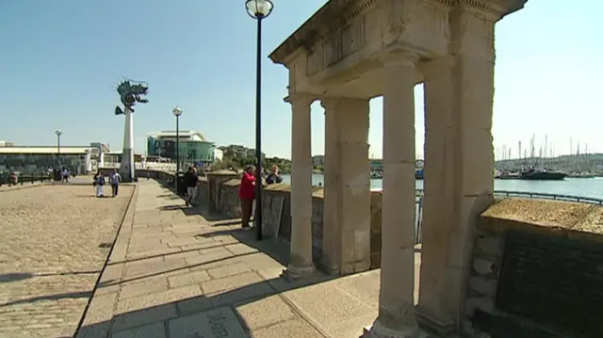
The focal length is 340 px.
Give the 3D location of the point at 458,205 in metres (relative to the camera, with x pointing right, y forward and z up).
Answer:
(1.54, 3.38, -0.36)

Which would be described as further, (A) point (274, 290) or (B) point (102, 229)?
(B) point (102, 229)

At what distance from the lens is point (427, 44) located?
3146 mm

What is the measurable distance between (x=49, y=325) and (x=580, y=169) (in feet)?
293

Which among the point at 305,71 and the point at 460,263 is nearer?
the point at 460,263

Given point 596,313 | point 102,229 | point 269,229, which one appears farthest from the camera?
point 102,229

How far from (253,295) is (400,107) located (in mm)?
3095

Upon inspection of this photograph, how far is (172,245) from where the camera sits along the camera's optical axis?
7.88 metres

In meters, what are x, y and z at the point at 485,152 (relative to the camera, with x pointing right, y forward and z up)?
(1.89, 3.52, 0.17)

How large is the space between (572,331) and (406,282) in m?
1.23

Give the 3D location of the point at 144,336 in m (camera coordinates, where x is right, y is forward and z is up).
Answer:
(-1.62, 3.55, -1.74)

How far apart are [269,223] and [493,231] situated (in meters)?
5.90

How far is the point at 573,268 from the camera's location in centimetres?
262

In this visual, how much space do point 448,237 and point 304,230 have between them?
2264 mm

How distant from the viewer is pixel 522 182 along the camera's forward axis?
43031 millimetres

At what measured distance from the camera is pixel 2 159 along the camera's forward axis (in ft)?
241

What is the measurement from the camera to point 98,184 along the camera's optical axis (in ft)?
70.1

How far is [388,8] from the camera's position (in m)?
3.14

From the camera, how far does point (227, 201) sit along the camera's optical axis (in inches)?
486

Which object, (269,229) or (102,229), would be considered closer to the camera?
(269,229)

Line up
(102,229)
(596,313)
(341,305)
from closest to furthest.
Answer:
(596,313) < (341,305) < (102,229)

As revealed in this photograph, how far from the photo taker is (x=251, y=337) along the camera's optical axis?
3.44 metres

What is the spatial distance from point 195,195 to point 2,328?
1260 centimetres
